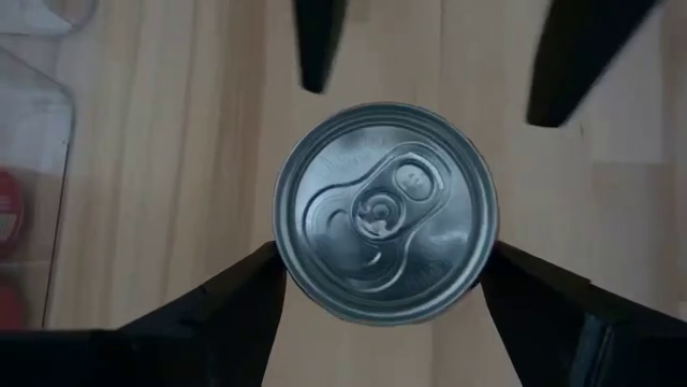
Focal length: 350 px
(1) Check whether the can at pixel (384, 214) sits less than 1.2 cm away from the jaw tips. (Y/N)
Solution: N
